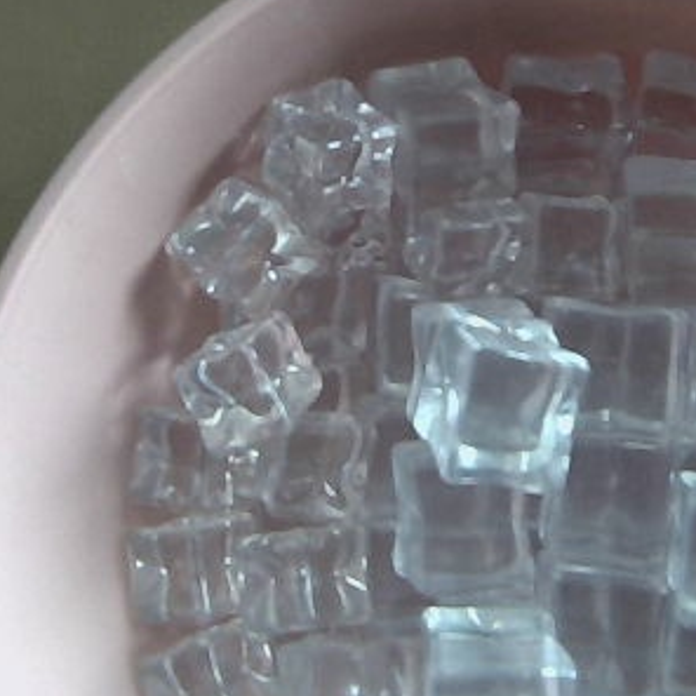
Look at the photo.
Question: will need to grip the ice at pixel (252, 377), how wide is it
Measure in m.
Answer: Best guess: 0.024 m.

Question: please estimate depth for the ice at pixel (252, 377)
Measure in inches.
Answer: About 8.0 in from the camera.

